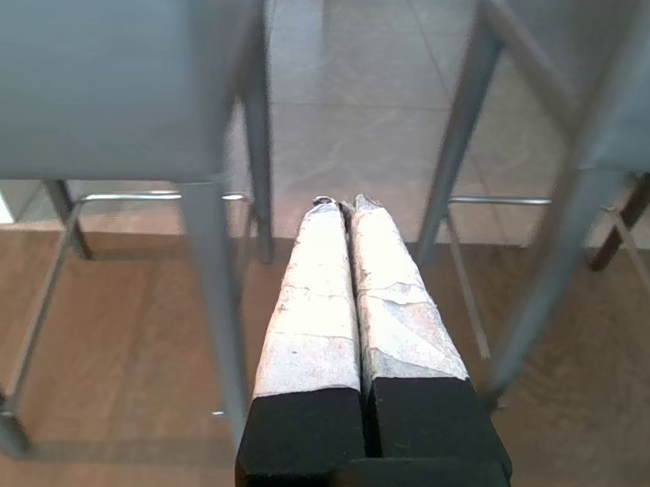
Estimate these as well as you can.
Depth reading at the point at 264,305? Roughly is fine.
Looks like 38 inches.

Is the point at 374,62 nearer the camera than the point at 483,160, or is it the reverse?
The point at 483,160, I think.

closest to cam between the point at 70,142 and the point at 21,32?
Closer: the point at 21,32

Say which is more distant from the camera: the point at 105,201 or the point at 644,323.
The point at 105,201 is the farther one.

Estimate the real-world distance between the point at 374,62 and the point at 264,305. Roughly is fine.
About 43 inches apart.

